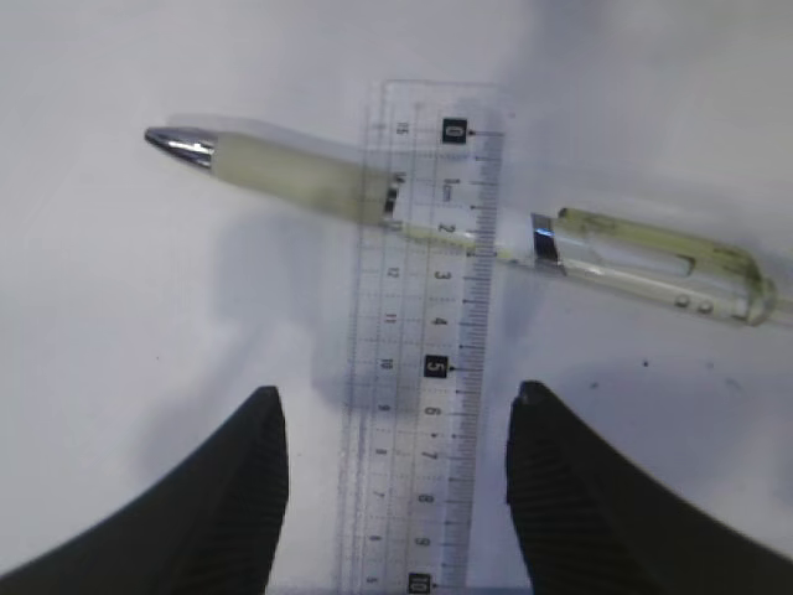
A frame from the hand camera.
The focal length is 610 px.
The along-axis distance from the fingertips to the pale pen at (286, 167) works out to 3.0 cm.
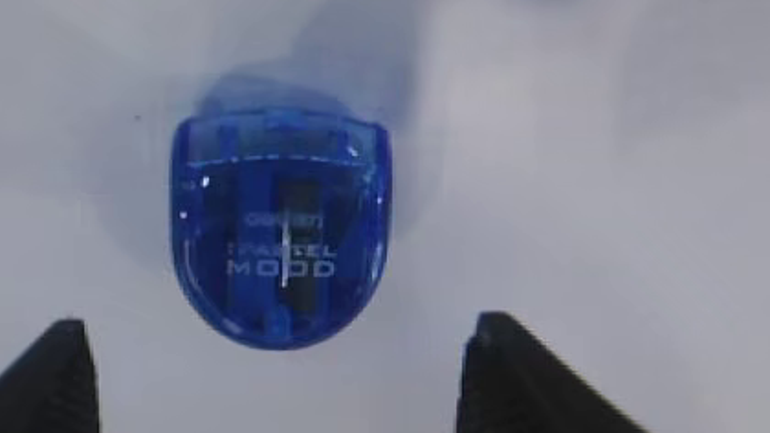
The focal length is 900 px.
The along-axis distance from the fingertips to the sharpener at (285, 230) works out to 2.6 cm.
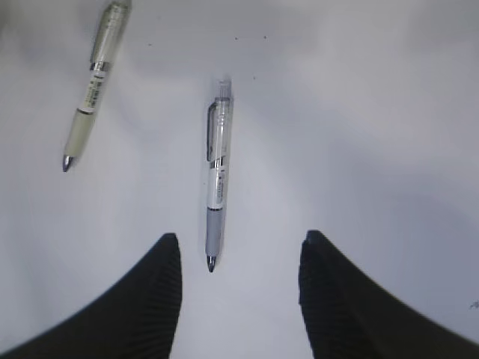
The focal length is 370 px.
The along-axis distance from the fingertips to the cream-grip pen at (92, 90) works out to 18.4 cm.
